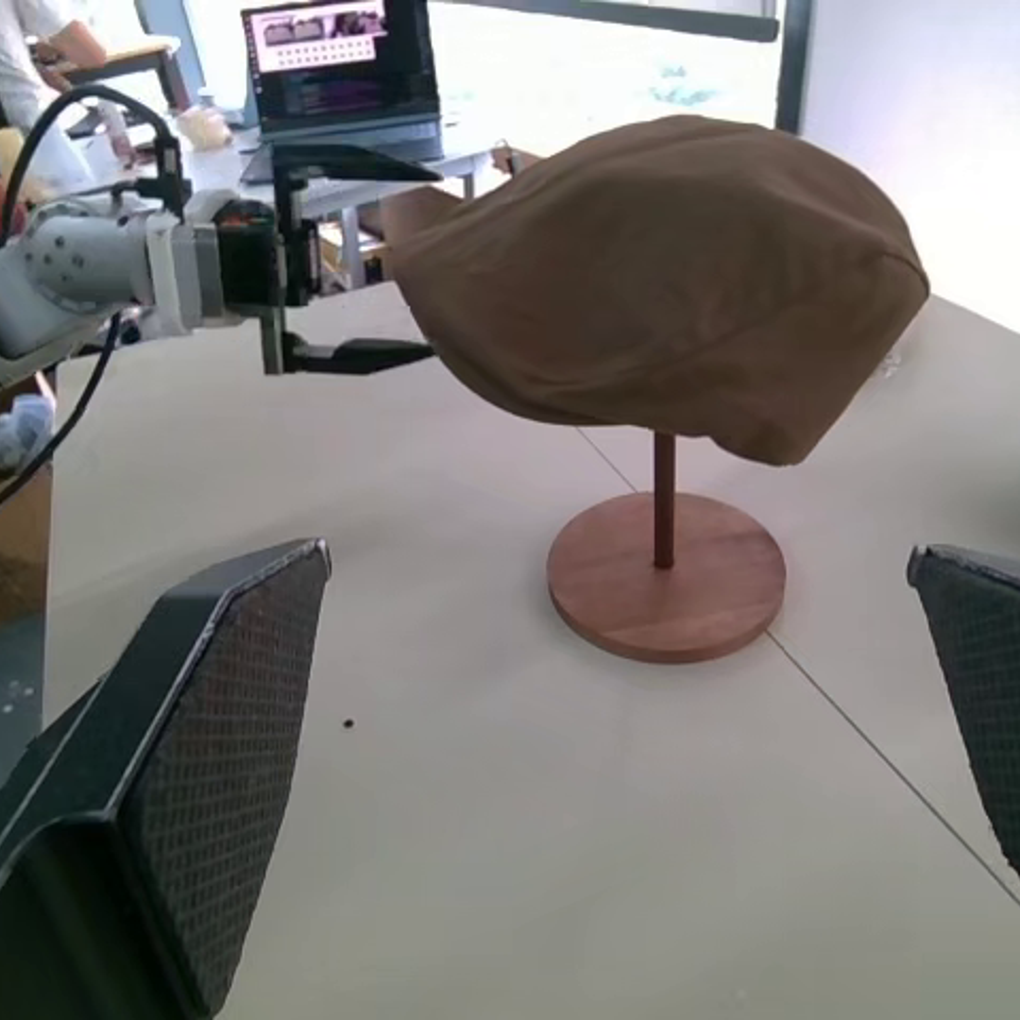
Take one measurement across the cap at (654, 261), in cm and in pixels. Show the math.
True size ≈ 13.9 cm
Endpoints: (625, 424), (682, 115)
Size in the image = √((682 − 625)² + (424 − 115)²) = 314 px
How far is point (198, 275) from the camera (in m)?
0.406
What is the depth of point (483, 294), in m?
0.354
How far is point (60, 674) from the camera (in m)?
0.477
